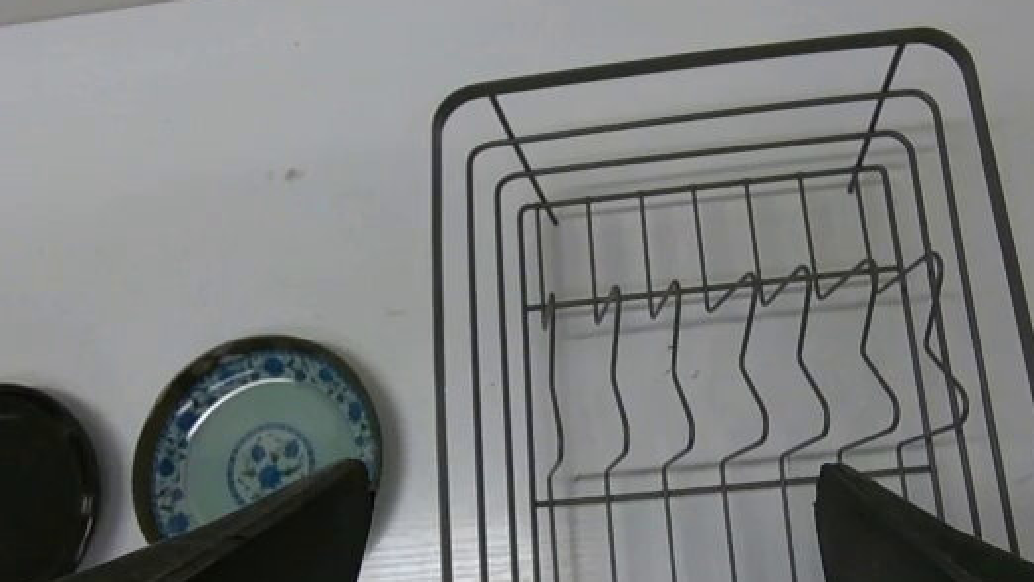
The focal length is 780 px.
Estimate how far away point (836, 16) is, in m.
0.479
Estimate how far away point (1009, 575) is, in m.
0.089
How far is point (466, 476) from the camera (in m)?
0.443
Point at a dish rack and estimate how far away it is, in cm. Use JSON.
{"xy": [727, 268], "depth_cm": 45.2}
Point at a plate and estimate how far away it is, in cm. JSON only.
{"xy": [260, 410], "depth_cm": 46.3}
